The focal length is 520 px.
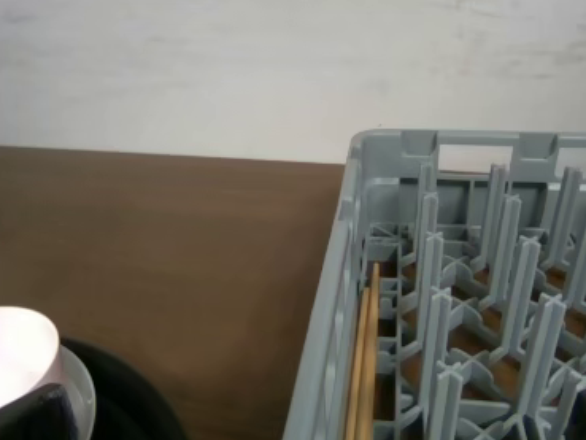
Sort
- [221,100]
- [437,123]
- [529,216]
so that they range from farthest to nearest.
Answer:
1. [221,100]
2. [437,123]
3. [529,216]

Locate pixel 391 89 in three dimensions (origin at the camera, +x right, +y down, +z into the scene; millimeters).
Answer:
(111, -146, 575)

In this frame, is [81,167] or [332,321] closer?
[332,321]

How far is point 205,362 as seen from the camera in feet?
1.149

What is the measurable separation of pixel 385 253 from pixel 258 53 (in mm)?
296

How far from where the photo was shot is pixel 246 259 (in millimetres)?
460

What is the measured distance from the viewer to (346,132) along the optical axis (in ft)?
2.005

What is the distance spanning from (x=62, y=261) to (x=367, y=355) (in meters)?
0.300

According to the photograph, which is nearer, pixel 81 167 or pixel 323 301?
pixel 323 301

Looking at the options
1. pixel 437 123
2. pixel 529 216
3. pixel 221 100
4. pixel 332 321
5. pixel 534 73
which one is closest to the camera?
pixel 332 321

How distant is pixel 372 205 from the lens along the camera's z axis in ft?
1.485

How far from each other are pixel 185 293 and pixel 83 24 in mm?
398

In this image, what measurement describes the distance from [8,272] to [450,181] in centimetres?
39.4

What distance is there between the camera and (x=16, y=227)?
1.750 ft

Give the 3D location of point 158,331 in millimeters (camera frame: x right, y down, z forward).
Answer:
(-98, 81, 381)

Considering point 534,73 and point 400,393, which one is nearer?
point 400,393

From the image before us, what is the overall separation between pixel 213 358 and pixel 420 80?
1.238 feet

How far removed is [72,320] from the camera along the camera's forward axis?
0.399 meters

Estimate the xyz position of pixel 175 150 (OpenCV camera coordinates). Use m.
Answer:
(-0.152, -0.091, 0.682)

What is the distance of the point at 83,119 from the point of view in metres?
0.696

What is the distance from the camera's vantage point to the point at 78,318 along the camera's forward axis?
40.0cm

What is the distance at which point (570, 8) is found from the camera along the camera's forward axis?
492mm

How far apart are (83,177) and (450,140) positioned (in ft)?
1.455
